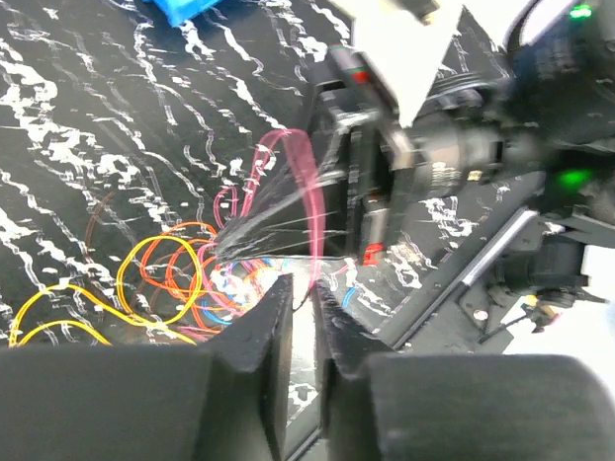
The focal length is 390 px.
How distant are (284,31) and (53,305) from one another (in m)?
0.455

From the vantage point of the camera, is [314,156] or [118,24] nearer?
[314,156]

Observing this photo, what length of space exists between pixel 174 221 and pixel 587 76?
0.426 meters

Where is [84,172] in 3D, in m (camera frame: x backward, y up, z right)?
(-0.455, 0.069, -0.264)

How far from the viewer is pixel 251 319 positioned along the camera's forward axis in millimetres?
96

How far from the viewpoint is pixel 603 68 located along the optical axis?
137 mm

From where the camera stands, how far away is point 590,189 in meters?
0.202

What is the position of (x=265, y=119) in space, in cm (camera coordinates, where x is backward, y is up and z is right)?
(-51.4, 14.7, -5.6)

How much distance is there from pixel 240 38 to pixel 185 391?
56.6cm

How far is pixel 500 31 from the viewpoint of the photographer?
2.035 feet

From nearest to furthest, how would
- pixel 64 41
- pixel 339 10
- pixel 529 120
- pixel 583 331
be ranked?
pixel 529 120, pixel 64 41, pixel 339 10, pixel 583 331

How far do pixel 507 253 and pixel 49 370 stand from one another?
2.017ft

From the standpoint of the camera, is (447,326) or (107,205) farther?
(447,326)

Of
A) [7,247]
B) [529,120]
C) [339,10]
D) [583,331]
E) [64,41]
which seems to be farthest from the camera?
[583,331]

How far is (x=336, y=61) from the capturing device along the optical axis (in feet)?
0.593

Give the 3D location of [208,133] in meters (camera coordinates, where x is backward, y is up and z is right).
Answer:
(-0.494, 0.124, -0.127)

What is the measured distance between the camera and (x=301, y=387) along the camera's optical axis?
483 millimetres

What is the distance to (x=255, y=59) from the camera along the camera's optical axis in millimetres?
521

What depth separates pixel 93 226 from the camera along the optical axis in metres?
0.450

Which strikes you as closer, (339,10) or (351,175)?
(351,175)

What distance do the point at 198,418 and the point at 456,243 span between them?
1.887 feet

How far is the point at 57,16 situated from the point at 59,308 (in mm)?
353

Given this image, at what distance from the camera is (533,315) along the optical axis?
566 millimetres
